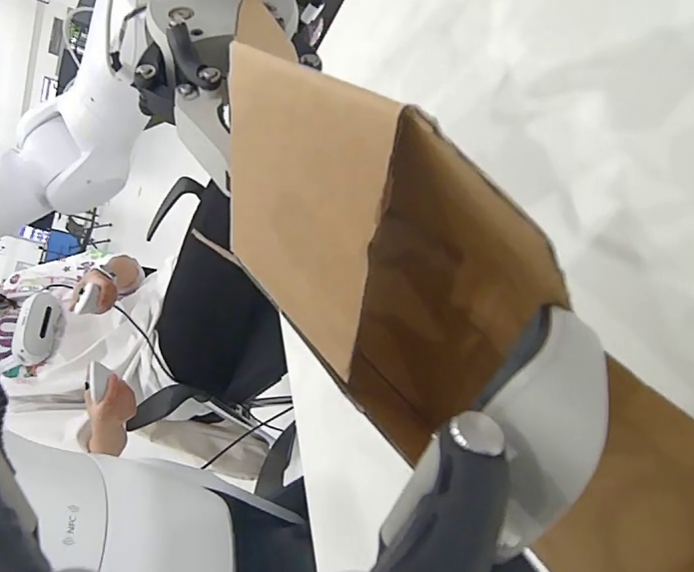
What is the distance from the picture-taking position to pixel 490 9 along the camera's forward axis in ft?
1.235

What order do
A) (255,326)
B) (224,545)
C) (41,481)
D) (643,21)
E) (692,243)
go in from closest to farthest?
1. (692,243)
2. (643,21)
3. (41,481)
4. (224,545)
5. (255,326)

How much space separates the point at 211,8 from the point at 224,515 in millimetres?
578

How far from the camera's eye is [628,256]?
269 mm

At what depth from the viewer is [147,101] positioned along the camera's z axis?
0.666ft

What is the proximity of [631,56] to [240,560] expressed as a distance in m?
0.675

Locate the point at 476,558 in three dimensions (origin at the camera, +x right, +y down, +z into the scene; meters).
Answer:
(0.018, 0.038, 0.069)

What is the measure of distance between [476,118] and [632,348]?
195 mm

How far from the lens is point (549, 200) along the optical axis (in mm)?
312

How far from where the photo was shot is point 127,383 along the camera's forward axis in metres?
0.880

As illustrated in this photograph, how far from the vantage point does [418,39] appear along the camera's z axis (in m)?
0.442

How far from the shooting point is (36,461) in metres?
0.431

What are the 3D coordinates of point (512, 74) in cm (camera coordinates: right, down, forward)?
(11.1, -14.5, 34.9)

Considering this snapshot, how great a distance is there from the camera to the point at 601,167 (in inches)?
11.37

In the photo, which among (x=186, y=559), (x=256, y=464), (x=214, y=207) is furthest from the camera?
(x=256, y=464)

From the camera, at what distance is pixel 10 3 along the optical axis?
16.997ft

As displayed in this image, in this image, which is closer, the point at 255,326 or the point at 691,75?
the point at 691,75

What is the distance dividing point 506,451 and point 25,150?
533mm

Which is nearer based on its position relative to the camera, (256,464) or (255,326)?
(255,326)

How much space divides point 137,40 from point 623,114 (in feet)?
0.865

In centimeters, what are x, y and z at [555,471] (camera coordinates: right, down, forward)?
(3.2, 2.9, 8.1)

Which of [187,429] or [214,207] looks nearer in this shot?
[214,207]
